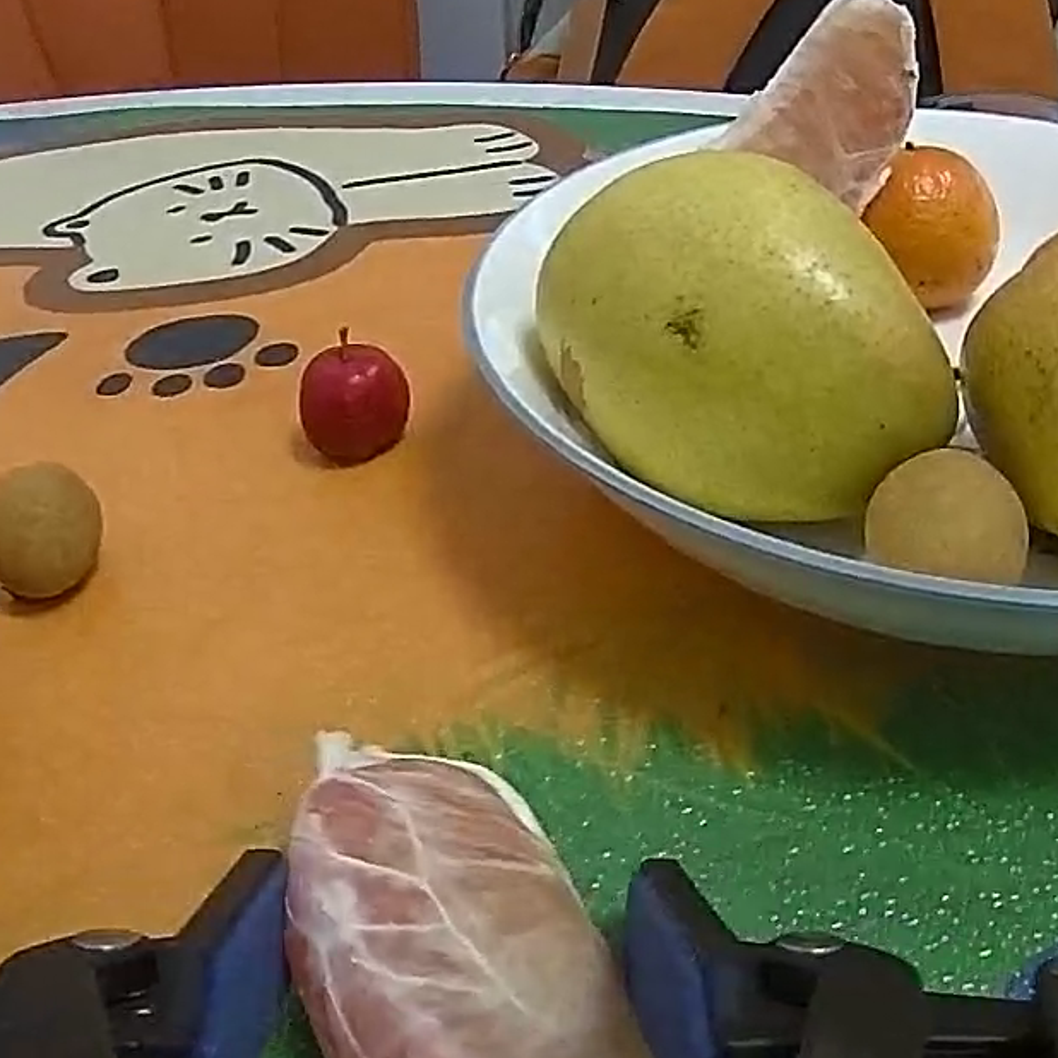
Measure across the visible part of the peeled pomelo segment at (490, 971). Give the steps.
Actual size ≈ 3.1 cm
Edge pixels: (321, 1049), (593, 924)
Apparent size = sqrt((593 - 321)^2 + (1049 - 924)^2) = 299 px
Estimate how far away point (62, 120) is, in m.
0.565
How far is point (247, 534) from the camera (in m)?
0.258
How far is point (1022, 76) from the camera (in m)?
0.575
